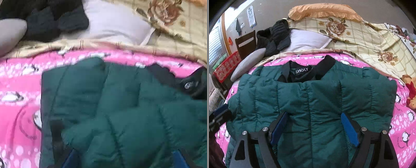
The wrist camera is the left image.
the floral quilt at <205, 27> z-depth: 77.0 cm
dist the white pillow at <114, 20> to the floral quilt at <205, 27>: 56.2 cm
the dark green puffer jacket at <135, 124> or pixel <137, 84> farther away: pixel <137, 84>
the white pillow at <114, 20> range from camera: 64.4 cm
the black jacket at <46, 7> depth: 60.0 cm
